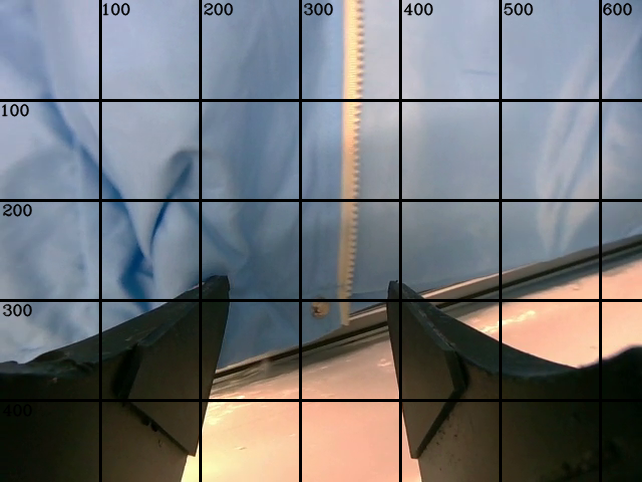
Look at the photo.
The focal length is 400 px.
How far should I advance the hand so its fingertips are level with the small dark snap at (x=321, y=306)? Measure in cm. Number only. 1.0
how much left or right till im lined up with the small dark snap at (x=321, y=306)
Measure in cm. 0.6 right
